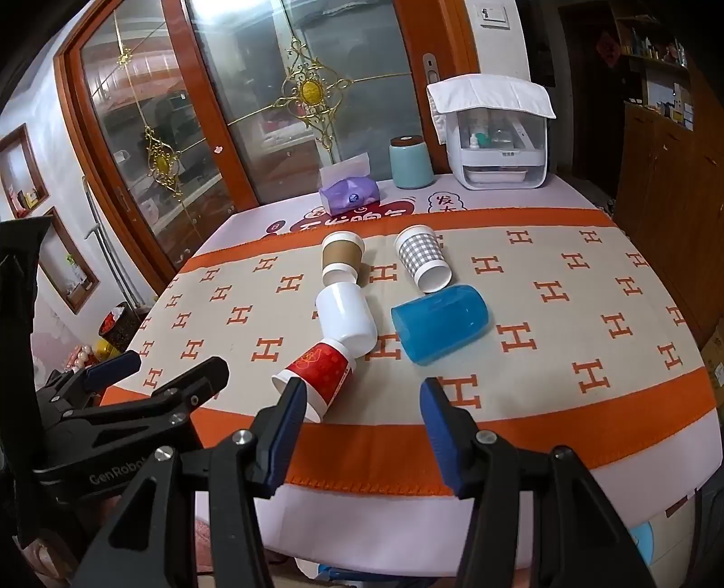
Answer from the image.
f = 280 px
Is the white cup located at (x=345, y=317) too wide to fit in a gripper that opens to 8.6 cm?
Nope.
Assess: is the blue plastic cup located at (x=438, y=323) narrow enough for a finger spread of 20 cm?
Yep.
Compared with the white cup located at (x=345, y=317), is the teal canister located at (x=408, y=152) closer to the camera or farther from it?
Farther.
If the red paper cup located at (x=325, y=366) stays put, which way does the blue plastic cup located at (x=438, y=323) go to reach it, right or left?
Left.
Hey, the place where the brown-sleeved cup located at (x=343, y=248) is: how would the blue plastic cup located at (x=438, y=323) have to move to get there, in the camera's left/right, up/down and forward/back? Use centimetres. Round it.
11 cm left / 11 cm up / 14 cm forward.
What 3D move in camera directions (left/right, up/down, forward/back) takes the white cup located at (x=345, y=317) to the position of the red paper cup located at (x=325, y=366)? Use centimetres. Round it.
2 cm left / 5 cm down / 4 cm back.
